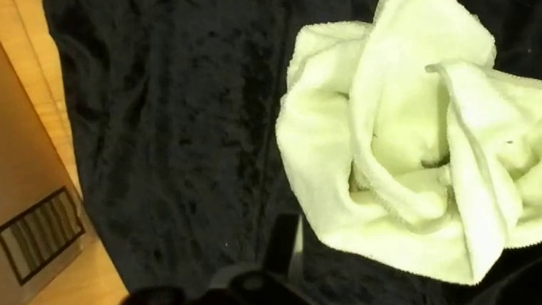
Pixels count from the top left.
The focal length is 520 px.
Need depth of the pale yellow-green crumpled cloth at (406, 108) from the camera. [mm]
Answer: The pale yellow-green crumpled cloth at (406, 108) sits about 295 mm away.
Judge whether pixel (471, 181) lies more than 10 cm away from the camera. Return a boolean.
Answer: true
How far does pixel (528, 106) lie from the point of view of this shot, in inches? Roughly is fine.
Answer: It's 11 in away.
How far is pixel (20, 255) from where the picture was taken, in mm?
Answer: It's 335 mm away.
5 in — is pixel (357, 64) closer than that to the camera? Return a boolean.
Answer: false
